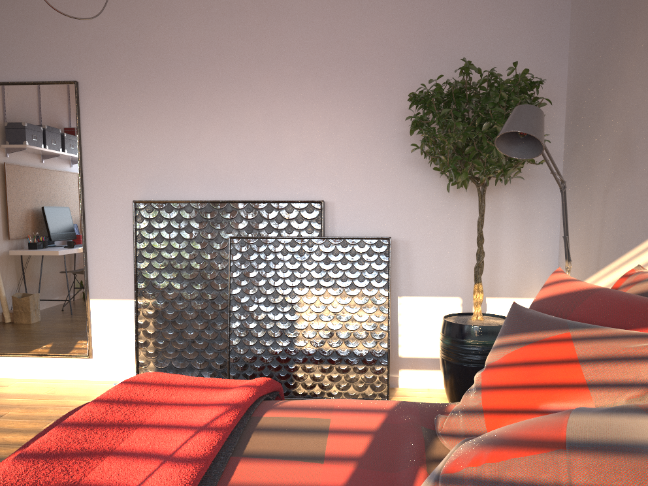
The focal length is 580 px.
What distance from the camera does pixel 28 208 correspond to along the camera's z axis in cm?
393

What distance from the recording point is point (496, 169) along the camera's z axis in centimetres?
308

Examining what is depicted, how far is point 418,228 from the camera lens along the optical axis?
3.74 meters

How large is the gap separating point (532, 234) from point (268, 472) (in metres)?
2.78

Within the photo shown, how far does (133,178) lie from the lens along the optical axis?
3.87 m

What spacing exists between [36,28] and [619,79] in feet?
11.5

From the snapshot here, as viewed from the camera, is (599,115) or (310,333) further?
(310,333)

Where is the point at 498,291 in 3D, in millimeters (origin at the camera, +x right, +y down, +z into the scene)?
(1127, 311, 3729)

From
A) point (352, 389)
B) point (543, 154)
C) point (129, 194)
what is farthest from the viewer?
point (129, 194)

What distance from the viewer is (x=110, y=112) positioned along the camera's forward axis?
3.86 m

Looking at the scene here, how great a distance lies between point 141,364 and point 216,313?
62cm

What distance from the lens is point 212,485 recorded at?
1320 mm

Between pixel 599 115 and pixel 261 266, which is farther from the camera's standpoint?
pixel 261 266

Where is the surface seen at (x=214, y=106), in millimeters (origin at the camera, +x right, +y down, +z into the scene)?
(-707, -878, 3801)

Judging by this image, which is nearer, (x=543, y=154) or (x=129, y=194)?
(x=543, y=154)

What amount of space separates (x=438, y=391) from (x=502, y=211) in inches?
48.4

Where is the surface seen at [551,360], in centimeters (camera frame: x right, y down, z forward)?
(61, 32, 153)

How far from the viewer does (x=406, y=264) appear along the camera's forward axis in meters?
3.77

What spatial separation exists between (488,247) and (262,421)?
7.88 feet

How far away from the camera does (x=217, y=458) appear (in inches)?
57.2

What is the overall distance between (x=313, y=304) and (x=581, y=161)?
1.78m

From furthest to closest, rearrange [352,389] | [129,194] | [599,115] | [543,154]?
[129,194] > [352,389] > [599,115] > [543,154]

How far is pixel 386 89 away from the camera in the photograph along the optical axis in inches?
146
